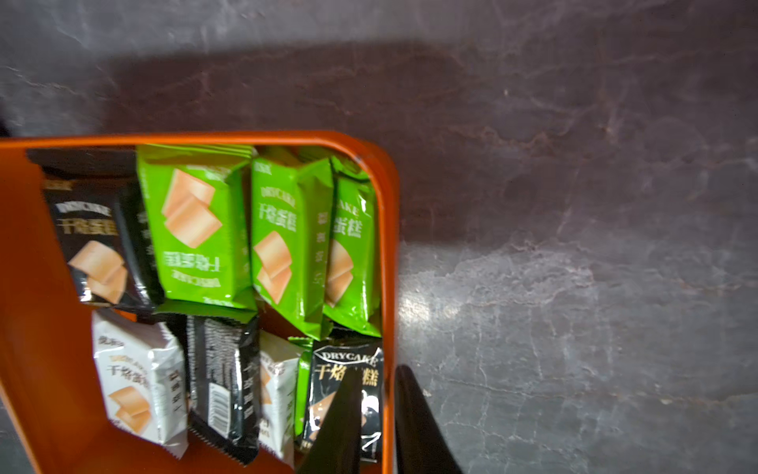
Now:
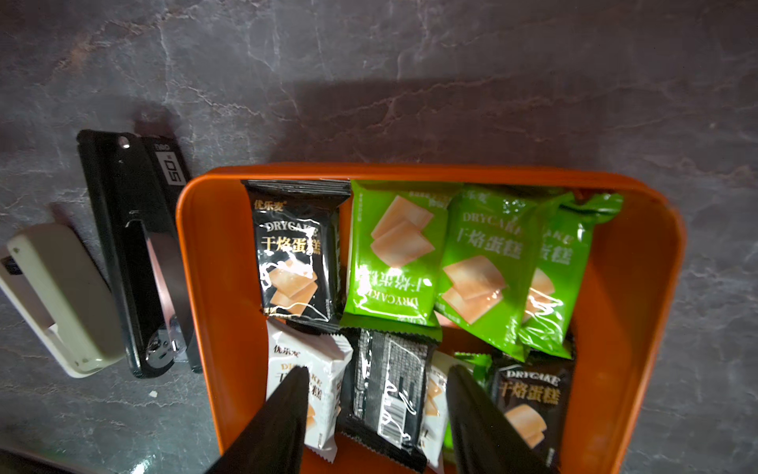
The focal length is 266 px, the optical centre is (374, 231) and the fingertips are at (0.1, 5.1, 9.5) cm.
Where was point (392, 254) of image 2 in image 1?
[186, 233]
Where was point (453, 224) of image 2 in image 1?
[252, 200]
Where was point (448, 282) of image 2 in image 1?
[259, 261]
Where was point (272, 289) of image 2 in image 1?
[82, 275]
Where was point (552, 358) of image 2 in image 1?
[366, 338]
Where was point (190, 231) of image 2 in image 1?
out of view
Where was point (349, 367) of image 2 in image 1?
[184, 357]
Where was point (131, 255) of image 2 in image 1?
out of view
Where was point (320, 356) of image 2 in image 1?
[140, 344]
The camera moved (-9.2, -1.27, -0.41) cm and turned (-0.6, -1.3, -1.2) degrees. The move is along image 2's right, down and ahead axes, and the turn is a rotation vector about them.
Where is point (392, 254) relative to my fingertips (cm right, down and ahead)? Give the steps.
In image 1: (186, 233)
Lens distortion: small
Without the rotation = (186, 233) rotated by (0.6, 1.3, 1.2) degrees = (195, 226)
Parallax in x = 195 - 392 = -197 px
Pixels from centre = 195 - 374 = -179 px
Depth = (focal length * move right - pixels from centre * move ahead) / parallax = (266 * (-9.2) - (-179) * (-0.41)) / (-197) = (-2447.2 - 73.39) / (-197) = -2520.59 / (-197) = 12.8 cm
Right of the camera = (x - centre x) * depth / focal length = (392 - 374) * 12.8 / 266 = 0.9 cm
Down from the camera = (y - centre y) * depth / focal length = (254 - 231) * 12.8 / 266 = 1.1 cm
Offset = (right, down, depth) - fingertips = (0.9, 1.1, 12.8) - (0.1, 5.1, 9.5) = (0.8, -4.0, 3.3) cm
Would closing now pinch that exact spot? no
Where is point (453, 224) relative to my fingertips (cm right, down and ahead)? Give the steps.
In image 1: (252, 200)
Lens distortion: small
Without the rotation = (252, 200) rotated by (0.6, 1.3, 1.2) degrees = (260, 195)
Parallax in x = 260 - 453 = -193 px
Pixels from centre = 260 - 374 = -114 px
Depth = (focal length * move right - pixels from centre * move ahead) / parallax = (266 * (-9.2) - (-114) * (-0.41)) / (-193) = (-2447.2 - 46.74) / (-193) = -2493.94 / (-193) = 12.9 cm
Right of the camera = (x - centre x) * depth / focal length = (453 - 374) * 12.9 / 266 = 3.8 cm
Down from the camera = (y - centre y) * depth / focal length = (224 - 231) * 12.9 / 266 = -0.3 cm
Offset = (right, down, depth) - fingertips = (3.8, -0.3, 12.9) - (0.1, 5.1, 9.5) = (3.7, -5.4, 3.4) cm
Would closing now pinch that exact spot? no
